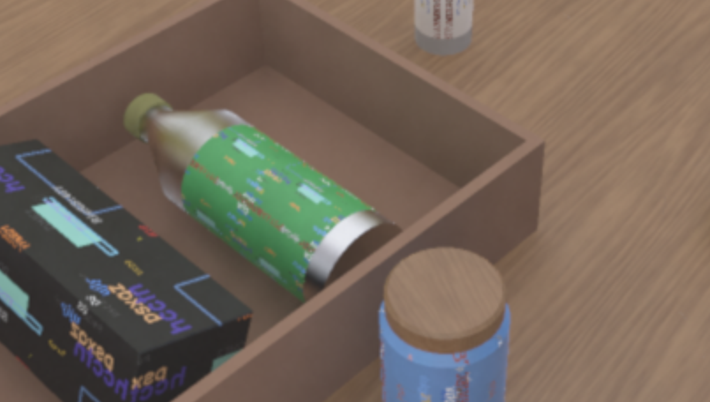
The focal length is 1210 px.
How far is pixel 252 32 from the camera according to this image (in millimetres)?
864

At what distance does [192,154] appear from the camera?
728mm

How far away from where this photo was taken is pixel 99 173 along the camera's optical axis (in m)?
0.811

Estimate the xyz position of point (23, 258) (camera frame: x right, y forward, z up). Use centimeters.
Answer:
(-17.1, 63.9, -3.0)

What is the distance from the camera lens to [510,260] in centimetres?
74.2

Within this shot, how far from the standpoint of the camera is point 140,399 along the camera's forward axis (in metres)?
0.603

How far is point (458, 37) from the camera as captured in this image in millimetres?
888

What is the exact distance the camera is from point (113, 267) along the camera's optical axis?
643mm

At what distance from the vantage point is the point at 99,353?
1.996 feet

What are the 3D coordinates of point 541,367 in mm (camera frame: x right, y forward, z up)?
(106, 680, -95)

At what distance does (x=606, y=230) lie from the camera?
2.483 feet

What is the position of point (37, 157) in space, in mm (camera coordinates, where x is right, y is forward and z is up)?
(-185, 724, 25)
